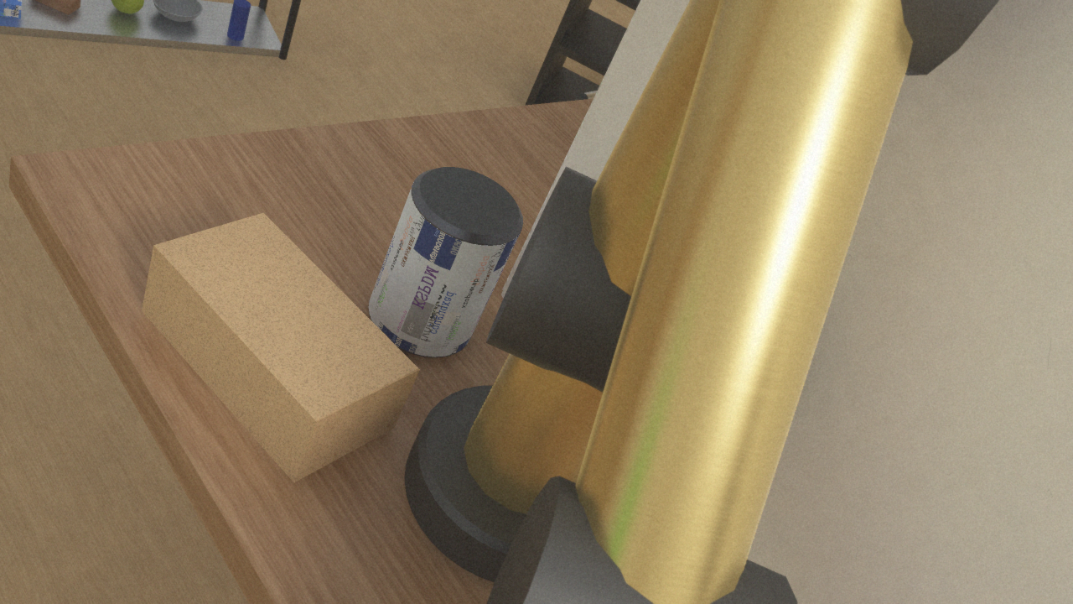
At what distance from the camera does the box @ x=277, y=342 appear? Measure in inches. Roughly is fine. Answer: It's 22 inches away.
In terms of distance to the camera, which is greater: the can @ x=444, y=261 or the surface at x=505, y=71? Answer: It's the surface at x=505, y=71.
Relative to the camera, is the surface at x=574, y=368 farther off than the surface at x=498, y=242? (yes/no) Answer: No.
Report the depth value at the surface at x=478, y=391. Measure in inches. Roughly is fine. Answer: It's 25 inches away.
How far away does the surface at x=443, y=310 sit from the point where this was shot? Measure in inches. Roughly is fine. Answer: Approximately 26 inches.
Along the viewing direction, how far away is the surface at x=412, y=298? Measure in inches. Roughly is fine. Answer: Around 26 inches.
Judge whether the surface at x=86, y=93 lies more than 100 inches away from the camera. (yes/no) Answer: No.
